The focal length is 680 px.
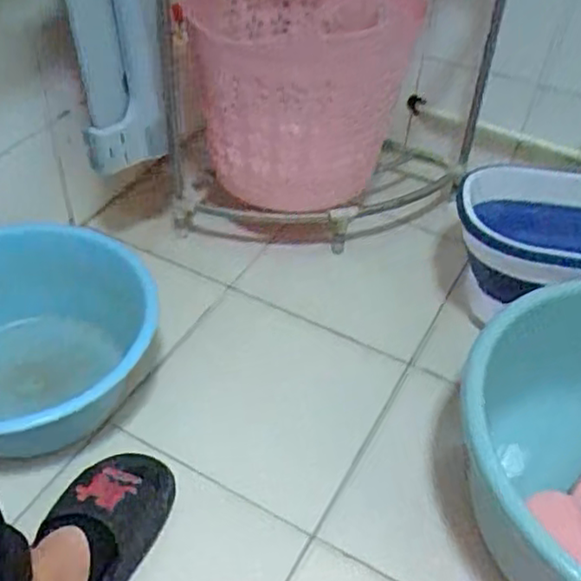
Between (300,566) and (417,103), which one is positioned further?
(417,103)

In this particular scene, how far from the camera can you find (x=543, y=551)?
1.952 ft

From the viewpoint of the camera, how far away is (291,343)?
3.114 ft

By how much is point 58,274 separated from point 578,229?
0.730 metres

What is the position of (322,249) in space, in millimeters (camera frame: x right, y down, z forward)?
(51, -66, 1109)

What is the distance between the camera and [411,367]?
920 millimetres

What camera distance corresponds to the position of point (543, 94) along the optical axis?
1086mm

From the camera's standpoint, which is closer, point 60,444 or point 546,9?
point 60,444

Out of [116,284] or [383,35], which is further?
[383,35]

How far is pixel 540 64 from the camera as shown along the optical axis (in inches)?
41.83

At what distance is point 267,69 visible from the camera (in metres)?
0.923

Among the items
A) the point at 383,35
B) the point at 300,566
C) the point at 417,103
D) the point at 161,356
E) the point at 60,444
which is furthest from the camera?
the point at 417,103

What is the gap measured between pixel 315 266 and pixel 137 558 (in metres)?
0.564

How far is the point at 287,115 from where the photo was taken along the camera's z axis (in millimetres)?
983

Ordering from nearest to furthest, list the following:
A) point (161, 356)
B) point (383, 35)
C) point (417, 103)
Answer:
point (161, 356)
point (383, 35)
point (417, 103)

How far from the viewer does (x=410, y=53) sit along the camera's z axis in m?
1.109

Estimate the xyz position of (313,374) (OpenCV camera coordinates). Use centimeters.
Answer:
(3.1, 11.4, 91.0)

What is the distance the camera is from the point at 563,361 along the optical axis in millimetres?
866

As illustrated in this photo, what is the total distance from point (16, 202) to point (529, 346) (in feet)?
3.169

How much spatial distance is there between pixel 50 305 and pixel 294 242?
39.3cm

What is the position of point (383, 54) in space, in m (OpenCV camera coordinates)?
(0.147, -0.377, 1.108)

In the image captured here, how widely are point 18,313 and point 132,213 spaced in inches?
15.83

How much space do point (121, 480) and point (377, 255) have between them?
585 millimetres
